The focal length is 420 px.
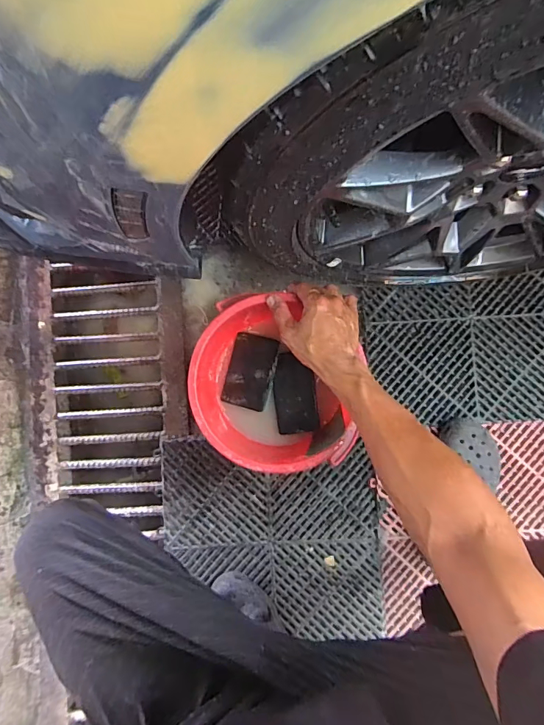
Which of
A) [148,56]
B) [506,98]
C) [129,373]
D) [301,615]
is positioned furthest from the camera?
[129,373]

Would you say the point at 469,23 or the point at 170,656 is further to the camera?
the point at 170,656

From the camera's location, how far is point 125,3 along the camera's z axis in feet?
0.57

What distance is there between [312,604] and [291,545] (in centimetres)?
11.7

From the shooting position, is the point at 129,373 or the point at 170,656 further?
the point at 129,373

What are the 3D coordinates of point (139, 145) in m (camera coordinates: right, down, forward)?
(-0.085, -0.139, 0.268)

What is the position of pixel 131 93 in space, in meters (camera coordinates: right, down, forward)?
(-0.074, -0.142, 0.219)

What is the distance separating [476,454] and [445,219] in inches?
16.54

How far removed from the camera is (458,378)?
0.79 m

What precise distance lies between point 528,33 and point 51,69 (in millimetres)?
248

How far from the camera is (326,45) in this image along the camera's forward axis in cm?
18.9

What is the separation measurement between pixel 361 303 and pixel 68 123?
620 mm

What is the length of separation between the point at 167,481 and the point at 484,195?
700mm

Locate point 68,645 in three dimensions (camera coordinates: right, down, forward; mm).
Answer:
(-243, 337, 498)

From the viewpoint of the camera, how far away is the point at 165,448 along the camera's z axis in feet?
2.66

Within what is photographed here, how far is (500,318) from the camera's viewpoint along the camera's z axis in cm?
80.1

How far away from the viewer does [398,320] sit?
801 millimetres

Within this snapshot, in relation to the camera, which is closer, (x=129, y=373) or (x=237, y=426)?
(x=237, y=426)

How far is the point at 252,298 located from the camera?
0.59 metres

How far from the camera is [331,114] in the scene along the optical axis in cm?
28.2

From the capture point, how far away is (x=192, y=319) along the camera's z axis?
824 mm

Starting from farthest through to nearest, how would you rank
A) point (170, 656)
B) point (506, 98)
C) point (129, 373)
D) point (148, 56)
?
point (129, 373) > point (170, 656) > point (506, 98) > point (148, 56)

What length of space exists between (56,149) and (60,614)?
0.51 metres
